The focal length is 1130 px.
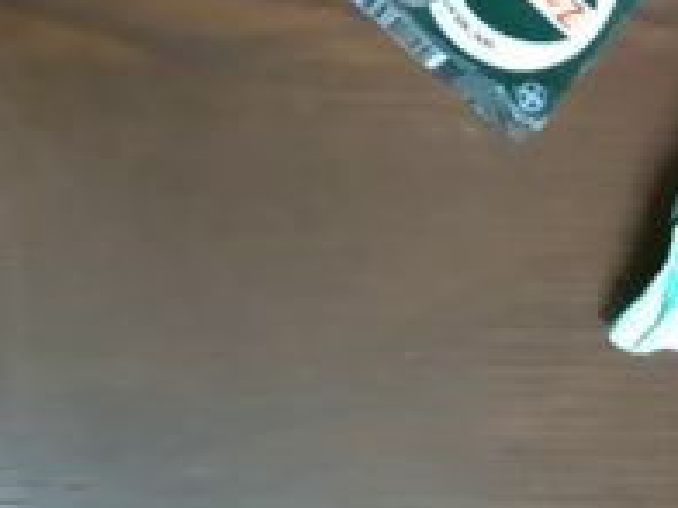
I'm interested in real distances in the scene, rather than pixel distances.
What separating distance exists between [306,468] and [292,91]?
10.7cm

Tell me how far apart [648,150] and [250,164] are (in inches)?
4.68

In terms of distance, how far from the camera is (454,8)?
11.89 inches

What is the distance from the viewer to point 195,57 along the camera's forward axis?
1.023 feet

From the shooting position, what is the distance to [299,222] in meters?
0.318

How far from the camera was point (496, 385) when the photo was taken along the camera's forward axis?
0.330m

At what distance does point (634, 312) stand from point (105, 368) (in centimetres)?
14.9

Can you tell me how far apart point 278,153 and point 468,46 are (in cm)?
5.9

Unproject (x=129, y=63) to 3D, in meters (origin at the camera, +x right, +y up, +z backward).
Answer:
(-0.058, 0.052, -0.308)

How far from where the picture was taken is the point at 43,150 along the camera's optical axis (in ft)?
0.994

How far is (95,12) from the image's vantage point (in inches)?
12.05

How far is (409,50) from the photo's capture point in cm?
32.5

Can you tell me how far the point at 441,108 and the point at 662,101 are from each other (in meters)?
0.068

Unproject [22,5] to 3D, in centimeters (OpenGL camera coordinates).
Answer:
(-8.6, 6.7, -30.2)

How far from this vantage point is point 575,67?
0.308m

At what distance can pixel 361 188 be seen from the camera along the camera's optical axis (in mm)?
322

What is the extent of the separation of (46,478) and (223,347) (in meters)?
0.061

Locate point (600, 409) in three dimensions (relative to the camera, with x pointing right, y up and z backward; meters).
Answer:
(0.077, -0.047, -0.337)
